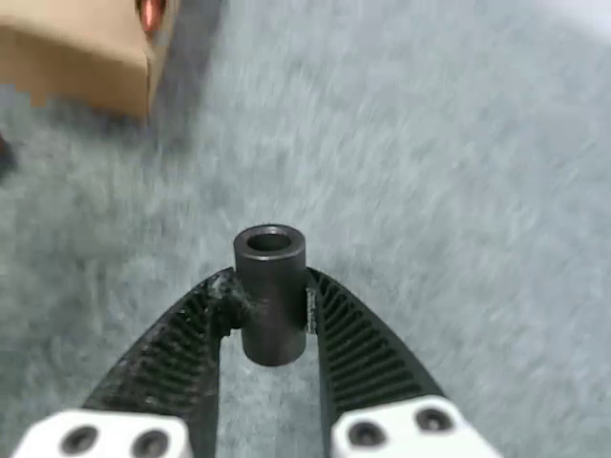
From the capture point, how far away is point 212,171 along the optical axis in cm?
20.9

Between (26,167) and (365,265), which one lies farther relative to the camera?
(365,265)

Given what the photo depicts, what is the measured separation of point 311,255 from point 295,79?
0.105 m

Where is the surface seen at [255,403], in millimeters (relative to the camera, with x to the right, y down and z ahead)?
(-18, 74, 176)

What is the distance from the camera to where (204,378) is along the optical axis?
3.55 inches

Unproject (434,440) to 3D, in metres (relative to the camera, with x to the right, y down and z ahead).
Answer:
(0.023, 0.037, 0.073)

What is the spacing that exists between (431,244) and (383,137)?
0.222 ft

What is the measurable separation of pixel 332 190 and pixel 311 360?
0.087 m

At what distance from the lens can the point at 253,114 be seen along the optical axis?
0.229 m

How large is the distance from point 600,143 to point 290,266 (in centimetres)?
30.1

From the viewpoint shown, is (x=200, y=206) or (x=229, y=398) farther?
(x=200, y=206)

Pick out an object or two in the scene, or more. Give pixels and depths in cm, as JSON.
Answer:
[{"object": "box", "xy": [77, 57], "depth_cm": 17.0}, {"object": "upright black sleeve", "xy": [269, 256], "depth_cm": 11.5}]

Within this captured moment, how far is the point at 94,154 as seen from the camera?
194 millimetres

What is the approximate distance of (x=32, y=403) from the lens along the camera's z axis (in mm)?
154

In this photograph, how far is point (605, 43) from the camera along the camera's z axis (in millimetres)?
364

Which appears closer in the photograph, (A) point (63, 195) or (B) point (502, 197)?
(A) point (63, 195)

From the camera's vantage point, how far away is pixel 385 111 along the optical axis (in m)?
0.260

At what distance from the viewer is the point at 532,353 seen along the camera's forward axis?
0.229 metres
